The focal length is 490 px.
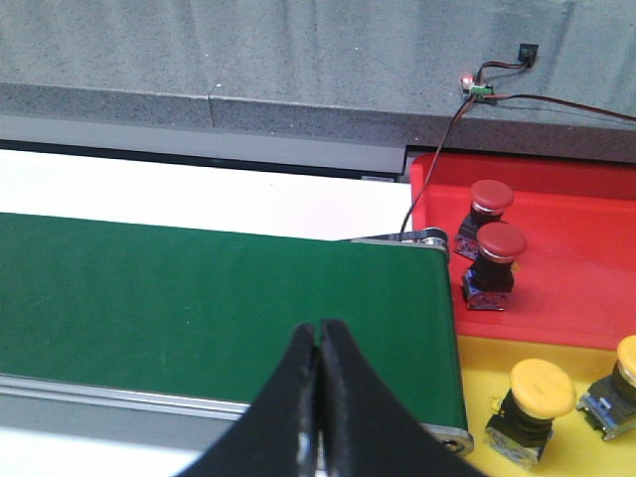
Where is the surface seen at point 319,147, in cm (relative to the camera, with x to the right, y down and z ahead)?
(0.5, -9.3, 57.2)

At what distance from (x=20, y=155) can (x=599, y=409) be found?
0.666 meters

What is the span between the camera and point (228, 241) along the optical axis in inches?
15.64

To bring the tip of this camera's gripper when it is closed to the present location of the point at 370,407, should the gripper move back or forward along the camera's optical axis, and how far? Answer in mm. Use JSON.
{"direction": "back", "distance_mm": 38}

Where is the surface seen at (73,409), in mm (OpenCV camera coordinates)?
(-175, 132, 357)

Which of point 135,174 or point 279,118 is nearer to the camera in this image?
point 279,118

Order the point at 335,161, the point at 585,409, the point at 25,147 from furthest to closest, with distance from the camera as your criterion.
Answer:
the point at 25,147
the point at 335,161
the point at 585,409

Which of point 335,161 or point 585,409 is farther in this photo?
point 335,161

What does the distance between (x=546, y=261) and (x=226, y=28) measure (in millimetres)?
515

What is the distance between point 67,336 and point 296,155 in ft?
1.094

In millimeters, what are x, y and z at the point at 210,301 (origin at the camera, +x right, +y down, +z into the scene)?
(-75, 54, 352)

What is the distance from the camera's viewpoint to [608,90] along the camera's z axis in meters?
0.559

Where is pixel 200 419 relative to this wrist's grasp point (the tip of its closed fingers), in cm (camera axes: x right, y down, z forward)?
(-7.8, 9.4, 20.6)

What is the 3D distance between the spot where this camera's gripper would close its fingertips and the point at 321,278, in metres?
0.253

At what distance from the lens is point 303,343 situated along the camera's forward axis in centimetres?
10.2

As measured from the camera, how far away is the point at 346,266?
37.8cm

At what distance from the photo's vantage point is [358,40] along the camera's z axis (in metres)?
0.667

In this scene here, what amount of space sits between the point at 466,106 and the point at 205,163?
0.314m

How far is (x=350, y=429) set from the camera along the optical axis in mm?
72

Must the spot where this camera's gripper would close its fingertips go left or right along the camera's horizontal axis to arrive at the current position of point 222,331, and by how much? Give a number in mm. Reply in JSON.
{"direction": "left", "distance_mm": 66}

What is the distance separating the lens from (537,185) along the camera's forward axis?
0.558m

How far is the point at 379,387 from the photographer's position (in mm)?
85

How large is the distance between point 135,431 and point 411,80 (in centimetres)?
45.5

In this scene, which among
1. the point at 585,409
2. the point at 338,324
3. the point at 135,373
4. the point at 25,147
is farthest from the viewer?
the point at 25,147

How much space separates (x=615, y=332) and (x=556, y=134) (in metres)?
0.204

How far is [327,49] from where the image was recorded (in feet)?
2.112
